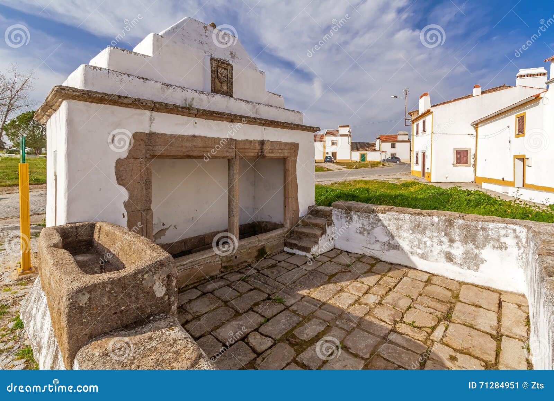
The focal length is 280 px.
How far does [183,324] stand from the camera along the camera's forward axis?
3629 millimetres

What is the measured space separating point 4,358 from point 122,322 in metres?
2.13

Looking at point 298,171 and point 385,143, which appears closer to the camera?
point 298,171

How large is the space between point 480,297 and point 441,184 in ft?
48.5

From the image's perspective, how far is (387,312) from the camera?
3.91 meters

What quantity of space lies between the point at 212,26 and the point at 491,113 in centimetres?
1818

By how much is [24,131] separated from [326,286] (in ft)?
118

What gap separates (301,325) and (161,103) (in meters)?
3.68

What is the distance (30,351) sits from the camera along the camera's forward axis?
3006 millimetres

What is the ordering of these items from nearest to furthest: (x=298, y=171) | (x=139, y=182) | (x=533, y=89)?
(x=139, y=182)
(x=298, y=171)
(x=533, y=89)

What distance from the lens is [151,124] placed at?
162 inches

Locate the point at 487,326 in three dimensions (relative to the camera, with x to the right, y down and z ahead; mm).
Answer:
(2695, 1618, 3574)

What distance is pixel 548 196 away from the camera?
9875 mm

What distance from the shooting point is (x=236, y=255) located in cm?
548

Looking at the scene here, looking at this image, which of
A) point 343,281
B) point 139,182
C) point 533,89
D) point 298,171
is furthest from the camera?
point 533,89

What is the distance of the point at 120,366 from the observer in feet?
5.25

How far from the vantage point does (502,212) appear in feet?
17.4

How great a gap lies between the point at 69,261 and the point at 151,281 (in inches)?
28.5

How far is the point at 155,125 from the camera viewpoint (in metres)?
4.15

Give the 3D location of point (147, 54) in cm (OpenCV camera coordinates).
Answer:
(-214, -241, 460)

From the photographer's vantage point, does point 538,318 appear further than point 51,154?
No

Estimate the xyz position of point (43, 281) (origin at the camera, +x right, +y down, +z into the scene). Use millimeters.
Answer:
(-2364, 815, 2814)

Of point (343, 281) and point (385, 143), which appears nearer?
point (343, 281)
